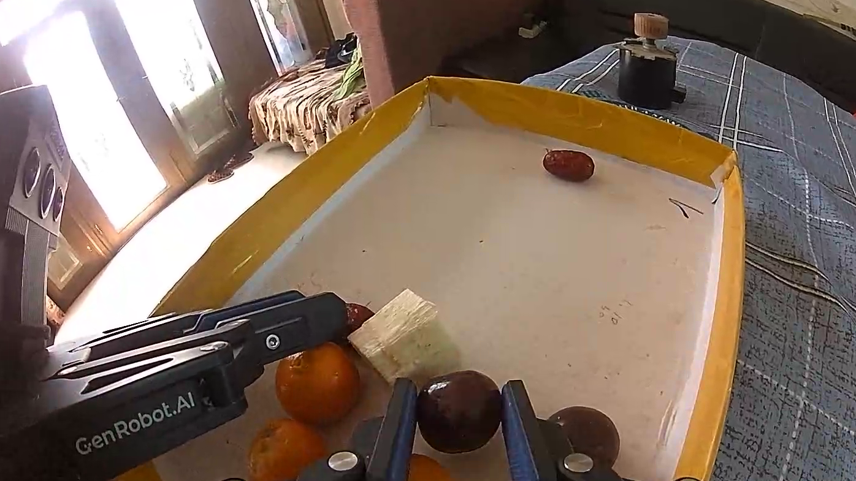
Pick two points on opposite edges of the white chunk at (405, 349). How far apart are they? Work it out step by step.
Actual size: about 2.8 cm
Edge pixels: (378, 372), (439, 322)
Size in the image = sqrt((439 - 378)^2 + (372 - 322)^2) = 79 px
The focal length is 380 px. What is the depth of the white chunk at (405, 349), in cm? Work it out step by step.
Depth = focal length * actual size / size in the image = 380 * 2.8 / 79 = 13.5 cm
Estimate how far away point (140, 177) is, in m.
1.912
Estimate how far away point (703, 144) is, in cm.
17.9
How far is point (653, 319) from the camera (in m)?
0.156
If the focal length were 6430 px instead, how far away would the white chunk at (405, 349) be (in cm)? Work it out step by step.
Depth = focal length * actual size / size in the image = 6430 * 2.8 / 79 = 227.9 cm
